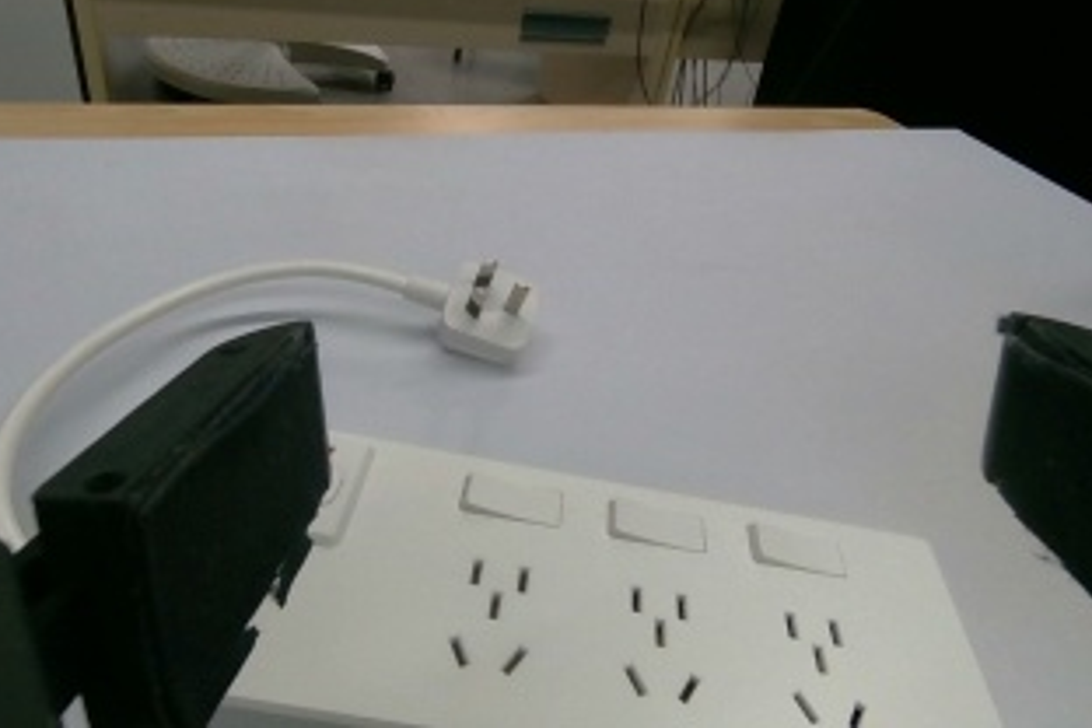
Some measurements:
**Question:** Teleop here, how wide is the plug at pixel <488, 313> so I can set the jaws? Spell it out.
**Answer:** Three centimetres.

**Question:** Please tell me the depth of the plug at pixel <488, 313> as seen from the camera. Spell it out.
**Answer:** Thirty-one centimetres.

